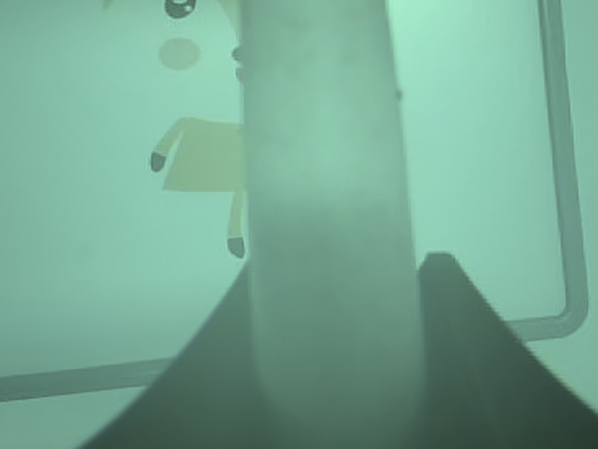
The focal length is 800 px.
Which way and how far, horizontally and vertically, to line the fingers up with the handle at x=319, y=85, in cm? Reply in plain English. Slide 0.4 cm to the left and 4.5 cm up.
